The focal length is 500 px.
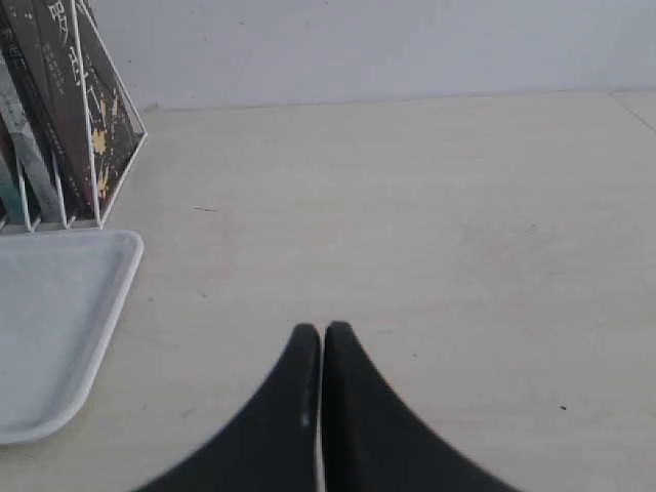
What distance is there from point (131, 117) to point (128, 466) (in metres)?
0.459

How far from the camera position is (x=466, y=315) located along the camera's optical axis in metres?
0.350

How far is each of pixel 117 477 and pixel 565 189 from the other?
425 millimetres

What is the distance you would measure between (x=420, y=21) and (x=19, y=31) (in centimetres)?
41.9

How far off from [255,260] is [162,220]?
4.33 inches

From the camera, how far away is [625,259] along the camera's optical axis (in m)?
0.391

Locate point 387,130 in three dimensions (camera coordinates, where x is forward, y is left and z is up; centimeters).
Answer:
(58.9, -7.2, 11.1)

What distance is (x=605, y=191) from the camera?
468 millimetres

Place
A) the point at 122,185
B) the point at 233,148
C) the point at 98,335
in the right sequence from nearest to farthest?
the point at 98,335 < the point at 122,185 < the point at 233,148

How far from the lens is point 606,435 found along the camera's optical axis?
0.276m

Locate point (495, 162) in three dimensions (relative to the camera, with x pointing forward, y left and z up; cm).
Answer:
(52.0, -17.3, 6.5)

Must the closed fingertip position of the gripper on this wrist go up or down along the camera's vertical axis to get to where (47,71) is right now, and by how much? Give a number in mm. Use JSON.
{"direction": "up", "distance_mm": 156}

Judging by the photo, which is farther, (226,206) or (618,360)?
(226,206)

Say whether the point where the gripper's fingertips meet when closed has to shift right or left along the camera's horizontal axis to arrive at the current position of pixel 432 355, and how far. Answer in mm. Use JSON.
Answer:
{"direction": "right", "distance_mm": 68}

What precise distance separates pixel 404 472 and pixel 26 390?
328 mm

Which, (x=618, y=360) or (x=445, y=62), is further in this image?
(x=445, y=62)

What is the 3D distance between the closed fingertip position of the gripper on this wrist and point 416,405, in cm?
19.6

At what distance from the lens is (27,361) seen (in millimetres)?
335

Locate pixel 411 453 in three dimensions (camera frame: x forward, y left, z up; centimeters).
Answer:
(6.8, -1.1, -3.1)

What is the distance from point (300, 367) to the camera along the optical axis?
94mm

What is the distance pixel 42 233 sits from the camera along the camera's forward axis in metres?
0.442

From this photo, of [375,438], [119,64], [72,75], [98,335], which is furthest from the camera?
[119,64]

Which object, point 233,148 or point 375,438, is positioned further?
point 233,148

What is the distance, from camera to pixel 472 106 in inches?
25.01

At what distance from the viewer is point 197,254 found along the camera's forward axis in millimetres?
418

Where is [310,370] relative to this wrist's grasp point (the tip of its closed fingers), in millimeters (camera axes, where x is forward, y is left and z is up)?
(-27, 2, 5)

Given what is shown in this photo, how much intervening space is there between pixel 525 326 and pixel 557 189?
0.614 feet
